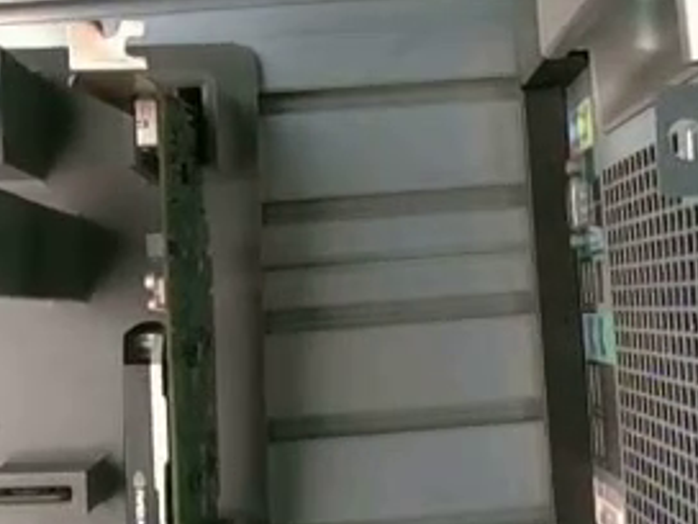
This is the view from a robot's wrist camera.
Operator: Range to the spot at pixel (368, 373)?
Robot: 14.5 inches.
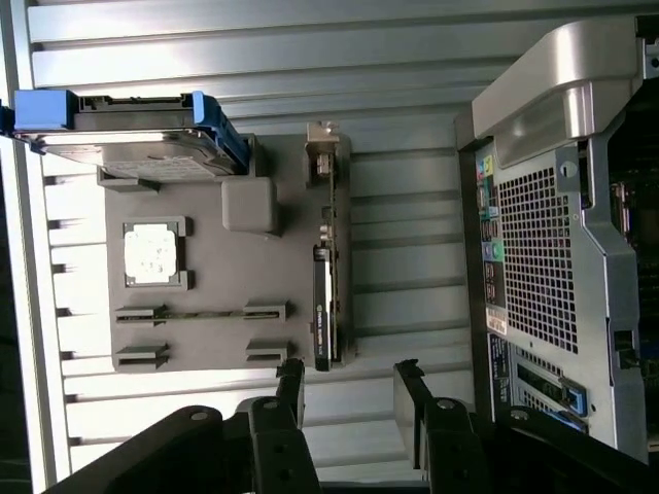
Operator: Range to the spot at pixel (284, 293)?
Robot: 14.3 inches.
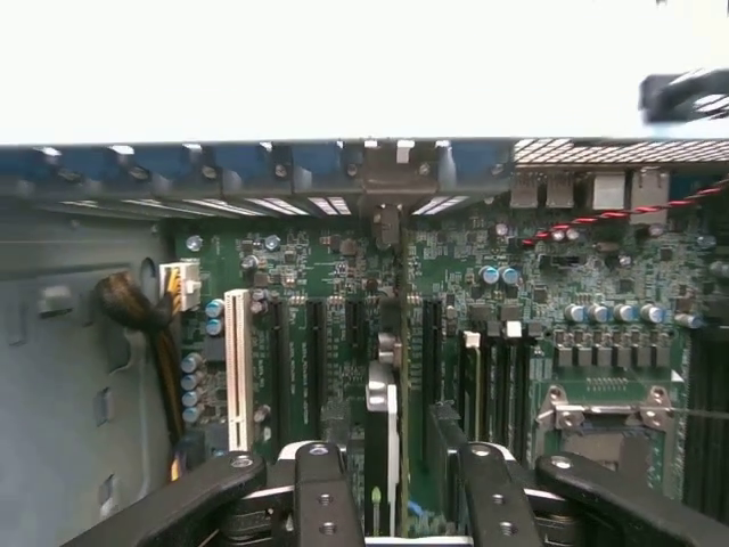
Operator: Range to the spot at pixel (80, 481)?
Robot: 6.7 inches.
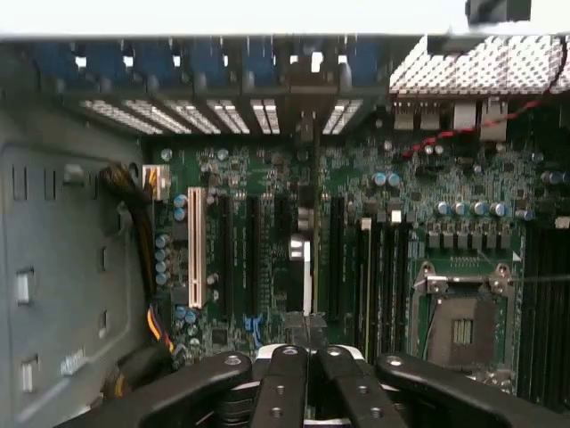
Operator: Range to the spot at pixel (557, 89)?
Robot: 8.2 inches.
